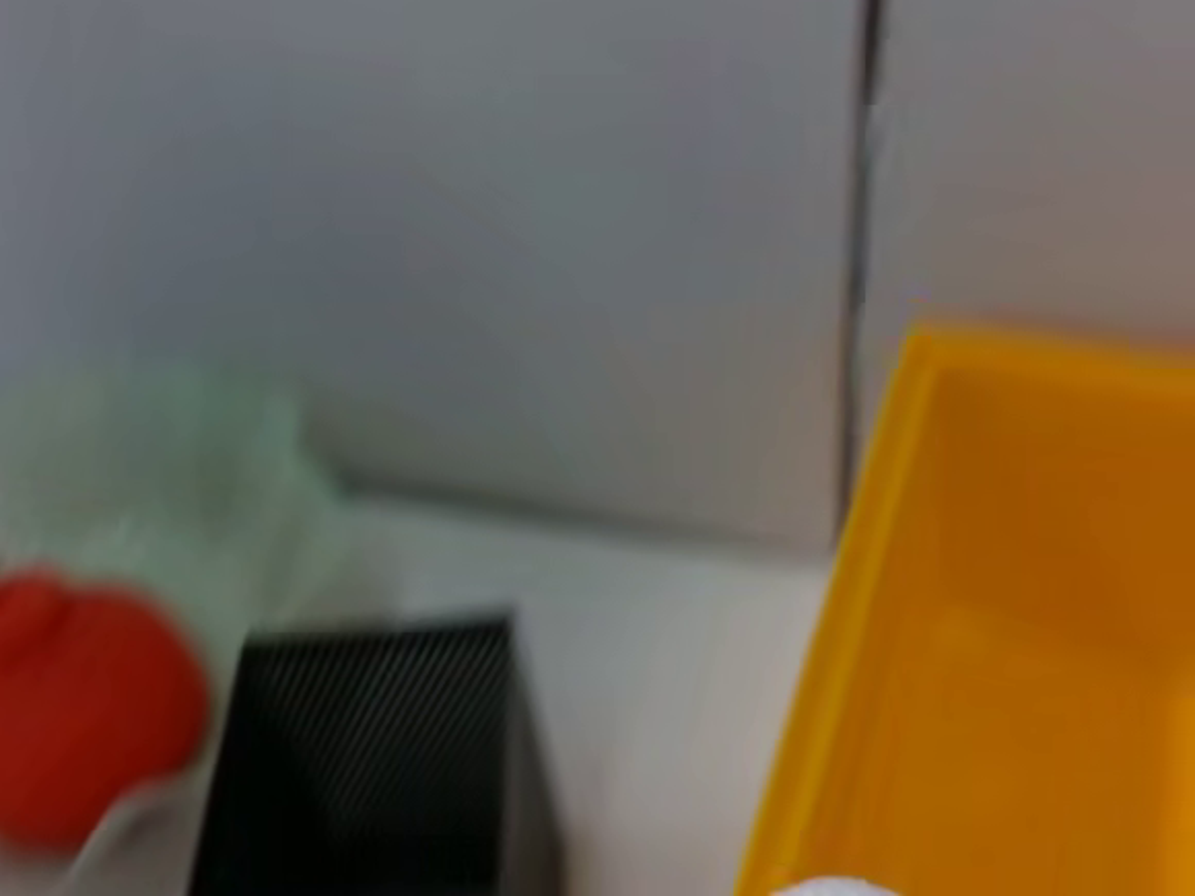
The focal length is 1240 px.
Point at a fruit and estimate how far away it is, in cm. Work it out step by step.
Location: (60, 711)
Opposite edges: (43, 853), (97, 584)
Size in pixels = √((97 − 43)² + (853 − 584)²) = 274 px
Actual size ≈ 8.4 cm
Depth = focal length × actual size / size in pixels = 1240 × 8.4 / 274 = 38.0 cm
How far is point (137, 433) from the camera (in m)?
0.499
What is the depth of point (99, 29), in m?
0.388
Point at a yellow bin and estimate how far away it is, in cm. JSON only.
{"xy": [989, 608], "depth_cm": 40.4}
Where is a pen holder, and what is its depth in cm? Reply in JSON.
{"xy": [369, 752], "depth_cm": 35.4}
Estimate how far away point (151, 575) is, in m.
0.482
